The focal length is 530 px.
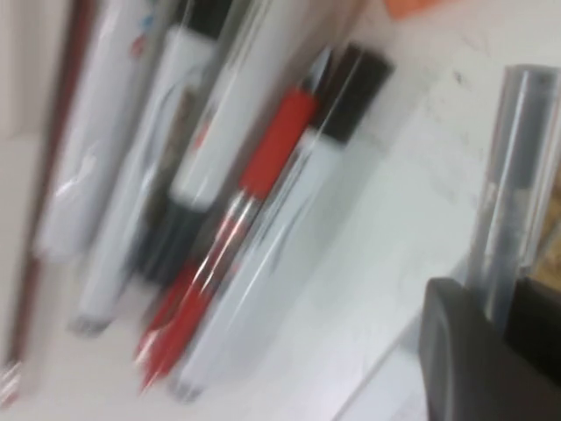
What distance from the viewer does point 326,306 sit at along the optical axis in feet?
0.723

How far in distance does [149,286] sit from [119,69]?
0.080m

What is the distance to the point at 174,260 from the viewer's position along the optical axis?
0.193 meters

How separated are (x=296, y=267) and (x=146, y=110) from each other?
0.085 metres

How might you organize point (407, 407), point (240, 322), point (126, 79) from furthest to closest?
point (407, 407)
point (240, 322)
point (126, 79)

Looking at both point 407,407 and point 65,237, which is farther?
point 407,407

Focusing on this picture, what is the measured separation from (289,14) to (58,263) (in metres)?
0.131

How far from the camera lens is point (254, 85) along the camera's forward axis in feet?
0.582

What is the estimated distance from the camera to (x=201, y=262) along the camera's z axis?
0.653ft

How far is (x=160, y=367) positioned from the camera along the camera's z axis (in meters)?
0.209

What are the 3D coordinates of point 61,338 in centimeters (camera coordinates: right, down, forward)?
(-8.9, 5.1, 22.5)

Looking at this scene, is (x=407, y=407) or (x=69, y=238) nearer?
(x=69, y=238)

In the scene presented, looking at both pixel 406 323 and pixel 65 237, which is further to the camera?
pixel 406 323

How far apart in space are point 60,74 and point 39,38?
13 mm

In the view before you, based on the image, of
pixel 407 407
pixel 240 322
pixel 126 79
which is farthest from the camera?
pixel 407 407

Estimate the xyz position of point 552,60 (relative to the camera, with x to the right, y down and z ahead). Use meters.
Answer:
(0.099, -0.056, 0.190)

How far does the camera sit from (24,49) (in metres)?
0.187

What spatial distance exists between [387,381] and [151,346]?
102 mm

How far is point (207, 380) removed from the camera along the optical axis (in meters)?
0.207

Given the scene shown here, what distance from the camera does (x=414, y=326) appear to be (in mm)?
222

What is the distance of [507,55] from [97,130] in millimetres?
145

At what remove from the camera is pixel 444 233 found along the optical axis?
0.210 m

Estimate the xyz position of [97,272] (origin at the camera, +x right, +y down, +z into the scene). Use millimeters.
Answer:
(-64, 21, 195)
